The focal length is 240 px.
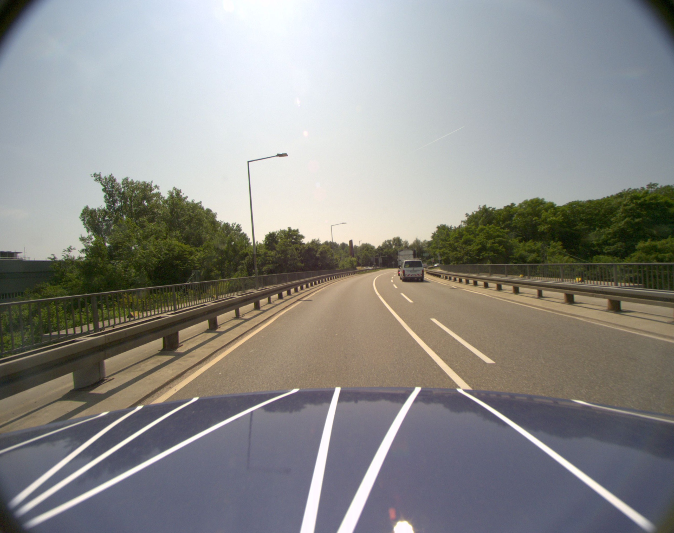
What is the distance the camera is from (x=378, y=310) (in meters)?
8.65

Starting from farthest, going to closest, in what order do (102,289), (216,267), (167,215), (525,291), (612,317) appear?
(167,215) > (216,267) > (102,289) > (525,291) > (612,317)

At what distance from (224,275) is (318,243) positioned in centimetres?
2005

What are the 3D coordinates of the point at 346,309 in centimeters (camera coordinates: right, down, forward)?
(32, 153, 894)

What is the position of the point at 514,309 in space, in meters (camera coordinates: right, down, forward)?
(6.12, 1.38, 8.21)

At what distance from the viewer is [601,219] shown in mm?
57345

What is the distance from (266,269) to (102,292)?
69.0 feet

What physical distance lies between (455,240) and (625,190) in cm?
4736

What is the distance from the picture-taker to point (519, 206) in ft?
207

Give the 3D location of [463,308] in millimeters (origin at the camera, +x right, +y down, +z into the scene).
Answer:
(4589, 1425, 8652)

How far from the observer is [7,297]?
208ft

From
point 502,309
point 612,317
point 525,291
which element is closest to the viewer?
point 612,317

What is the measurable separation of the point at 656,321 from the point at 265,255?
41853 millimetres

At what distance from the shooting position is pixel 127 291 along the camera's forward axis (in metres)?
32.8

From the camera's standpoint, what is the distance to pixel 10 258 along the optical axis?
67.1 m

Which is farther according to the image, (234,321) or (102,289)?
(102,289)

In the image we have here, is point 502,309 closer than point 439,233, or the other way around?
point 502,309

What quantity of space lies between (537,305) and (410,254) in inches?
1032

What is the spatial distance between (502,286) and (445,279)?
430 inches

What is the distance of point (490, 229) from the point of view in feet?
173

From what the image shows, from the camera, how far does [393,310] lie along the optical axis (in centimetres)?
858

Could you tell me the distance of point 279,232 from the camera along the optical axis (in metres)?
40.9

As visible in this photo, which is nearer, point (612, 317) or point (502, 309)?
point (612, 317)
